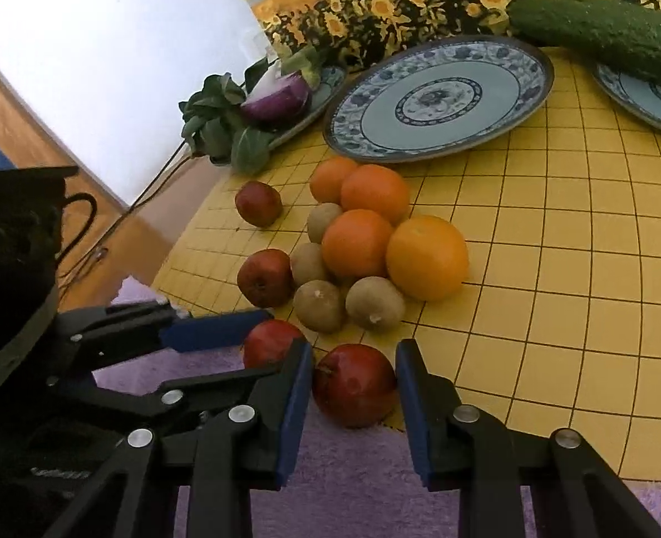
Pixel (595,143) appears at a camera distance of 13.7 cm.
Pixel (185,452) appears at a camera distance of 7.1 cm.
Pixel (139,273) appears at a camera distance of 33.5 cm.
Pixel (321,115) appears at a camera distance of 30.5 cm.
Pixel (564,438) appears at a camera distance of 6.1 cm.
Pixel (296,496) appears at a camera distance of 11.4 cm.
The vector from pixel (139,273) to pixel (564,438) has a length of 38.3 cm.
